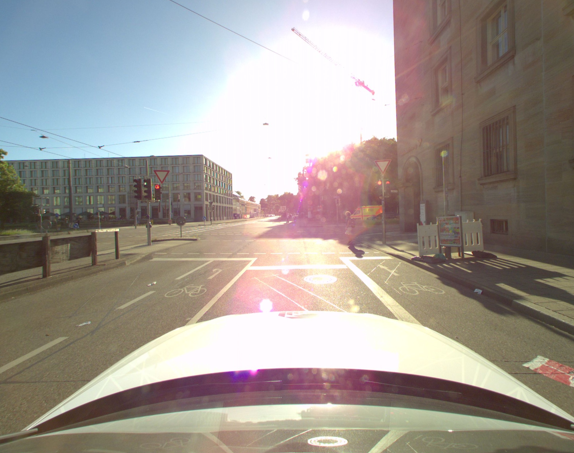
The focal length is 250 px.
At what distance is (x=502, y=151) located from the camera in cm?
850

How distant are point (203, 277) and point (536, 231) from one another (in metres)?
10.1

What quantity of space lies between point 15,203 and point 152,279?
55.2 m

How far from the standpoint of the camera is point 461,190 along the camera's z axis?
1097cm

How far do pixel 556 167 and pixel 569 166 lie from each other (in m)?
0.43

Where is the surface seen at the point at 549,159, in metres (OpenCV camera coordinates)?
(7.72, -1.95, 7.03)

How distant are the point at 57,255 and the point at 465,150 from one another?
48.6ft

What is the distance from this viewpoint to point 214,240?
16.1 metres

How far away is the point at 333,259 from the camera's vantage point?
876 centimetres

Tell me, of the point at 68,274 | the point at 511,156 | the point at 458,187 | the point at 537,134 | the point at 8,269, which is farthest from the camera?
the point at 458,187

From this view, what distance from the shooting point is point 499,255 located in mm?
7174

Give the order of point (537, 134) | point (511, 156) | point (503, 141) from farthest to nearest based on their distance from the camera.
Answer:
point (503, 141)
point (511, 156)
point (537, 134)

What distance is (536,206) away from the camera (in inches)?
296

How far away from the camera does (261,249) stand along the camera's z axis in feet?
38.5

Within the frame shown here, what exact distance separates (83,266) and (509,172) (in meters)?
14.1

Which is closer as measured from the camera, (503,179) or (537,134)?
(537,134)

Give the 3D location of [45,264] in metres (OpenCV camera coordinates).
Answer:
(-5.84, 0.91, 6.33)

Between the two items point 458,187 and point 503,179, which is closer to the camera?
point 503,179

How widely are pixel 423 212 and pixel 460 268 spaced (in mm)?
8669

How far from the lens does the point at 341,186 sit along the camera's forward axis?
46.2m

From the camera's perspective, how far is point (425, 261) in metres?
7.11

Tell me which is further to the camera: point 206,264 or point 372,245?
point 372,245

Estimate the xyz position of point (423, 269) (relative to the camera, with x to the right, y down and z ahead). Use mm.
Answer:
(3737, 1156, 6774)
